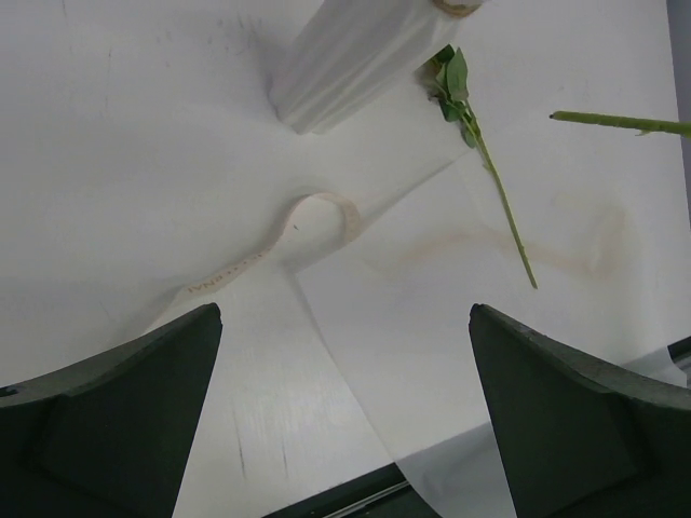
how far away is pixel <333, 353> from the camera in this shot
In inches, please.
roughly 17.2 inches
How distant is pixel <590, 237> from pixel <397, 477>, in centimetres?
roughly 45.5 centimetres
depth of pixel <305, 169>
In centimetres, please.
roughly 42.4 centimetres
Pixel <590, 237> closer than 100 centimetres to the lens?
yes
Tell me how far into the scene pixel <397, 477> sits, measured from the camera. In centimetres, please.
roughly 47.3 centimetres
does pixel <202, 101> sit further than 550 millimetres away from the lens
no
